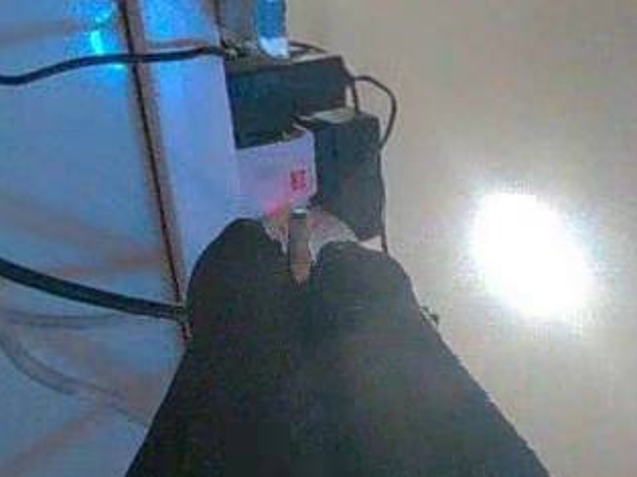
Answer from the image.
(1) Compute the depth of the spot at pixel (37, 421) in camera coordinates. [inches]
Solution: About 17.8 inches
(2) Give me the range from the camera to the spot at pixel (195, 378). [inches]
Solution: About 2.8 inches
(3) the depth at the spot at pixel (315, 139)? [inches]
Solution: About 19.6 inches
